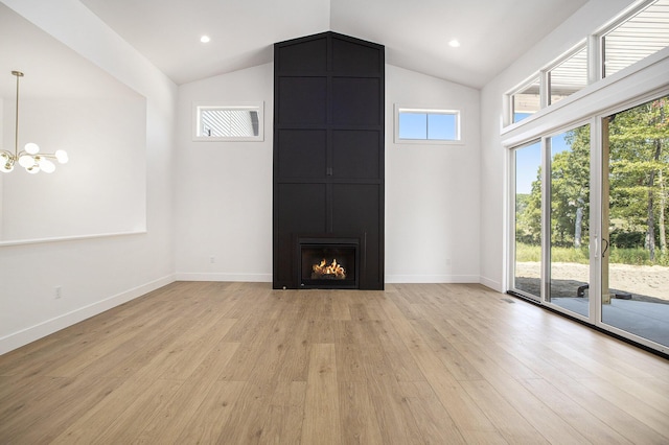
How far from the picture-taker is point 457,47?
4.66m

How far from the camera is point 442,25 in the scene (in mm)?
4246

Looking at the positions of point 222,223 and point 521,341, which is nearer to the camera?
point 521,341

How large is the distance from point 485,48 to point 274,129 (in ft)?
10.3

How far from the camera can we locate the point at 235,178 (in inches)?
221

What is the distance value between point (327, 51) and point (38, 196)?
15.5ft

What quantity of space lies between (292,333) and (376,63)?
4.17m

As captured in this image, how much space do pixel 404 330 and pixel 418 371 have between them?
0.89 metres

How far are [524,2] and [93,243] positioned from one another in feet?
17.5

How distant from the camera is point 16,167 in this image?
4.85 meters

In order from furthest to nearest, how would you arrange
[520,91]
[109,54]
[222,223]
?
1. [222,223]
2. [520,91]
3. [109,54]

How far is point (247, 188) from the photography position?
562 centimetres

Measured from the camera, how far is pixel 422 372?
7.65ft

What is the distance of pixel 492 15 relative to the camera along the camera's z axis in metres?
3.83

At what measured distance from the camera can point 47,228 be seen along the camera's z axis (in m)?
4.81

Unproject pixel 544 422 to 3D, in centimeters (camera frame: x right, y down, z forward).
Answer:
(110, 105, 176)

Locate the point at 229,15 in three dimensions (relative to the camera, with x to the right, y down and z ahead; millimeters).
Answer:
(-1315, -2597, 4195)

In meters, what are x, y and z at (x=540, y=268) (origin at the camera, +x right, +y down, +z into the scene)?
(2.63, 0.59, 4.27)

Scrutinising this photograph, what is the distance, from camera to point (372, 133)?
5090 mm

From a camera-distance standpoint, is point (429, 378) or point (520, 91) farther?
point (520, 91)

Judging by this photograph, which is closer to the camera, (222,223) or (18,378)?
(18,378)

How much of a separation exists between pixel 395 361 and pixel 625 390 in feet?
4.69

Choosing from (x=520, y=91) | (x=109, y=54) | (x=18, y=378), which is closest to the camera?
(x=18, y=378)
